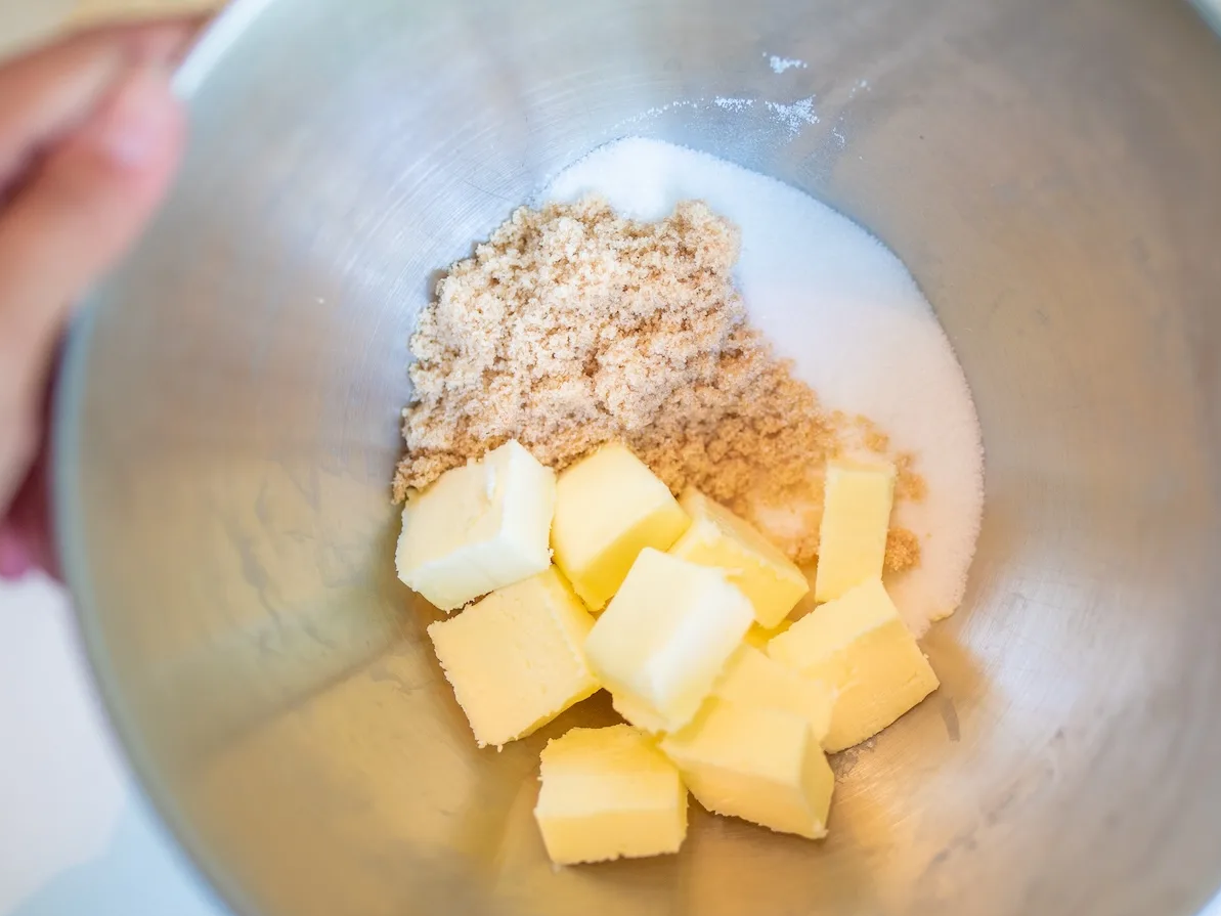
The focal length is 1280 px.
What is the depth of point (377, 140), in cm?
20.0
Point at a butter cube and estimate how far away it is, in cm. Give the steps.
Location: (666, 639)
Opposite edges: (627, 720), (703, 566)
Size in the image = √((703 − 627)² + (720 − 566)²) = 172 px
Physical size ≈ 2.7 cm
Depth = focal length × physical size ÷ size in the image = 1280 × 2.7 ÷ 172 = 20.1 cm
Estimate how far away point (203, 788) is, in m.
0.176
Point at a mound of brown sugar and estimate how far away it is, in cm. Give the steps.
Location: (613, 361)
Opposite edges: (429, 310), (871, 430)
Size in the image = √((871 − 429)² + (430 − 310)²) = 458 px
Physical size ≈ 8.2 cm
Depth = focal length × physical size ÷ size in the image = 1280 × 8.2 ÷ 458 = 22.9 cm
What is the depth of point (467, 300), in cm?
22.1
